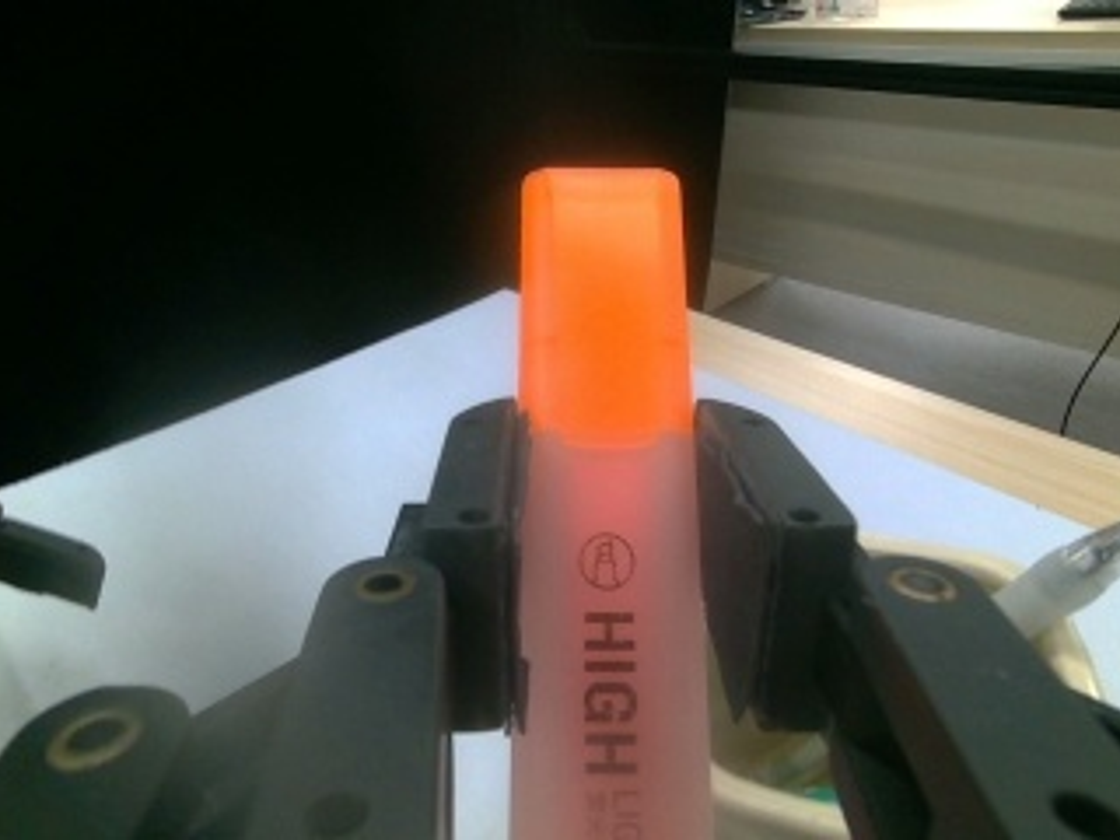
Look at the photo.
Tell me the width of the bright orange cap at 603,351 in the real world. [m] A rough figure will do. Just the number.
0.02
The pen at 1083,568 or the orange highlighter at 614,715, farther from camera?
pen
